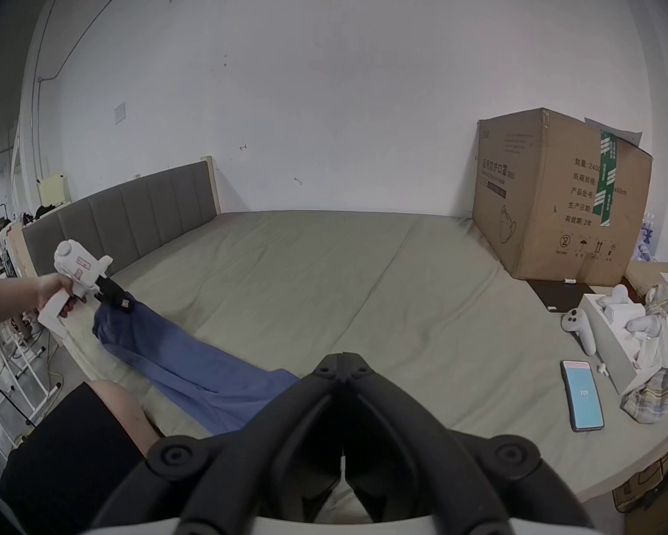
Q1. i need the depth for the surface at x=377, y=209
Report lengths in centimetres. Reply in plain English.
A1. Looks like 123.0 cm.

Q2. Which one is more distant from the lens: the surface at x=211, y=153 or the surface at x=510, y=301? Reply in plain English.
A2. That would be the surface at x=211, y=153.

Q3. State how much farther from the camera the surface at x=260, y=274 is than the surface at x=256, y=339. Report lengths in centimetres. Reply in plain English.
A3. About 23.7 cm further away.

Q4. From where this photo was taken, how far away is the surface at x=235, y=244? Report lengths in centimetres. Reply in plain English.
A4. The camera is 93.8 cm from the surface at x=235, y=244.

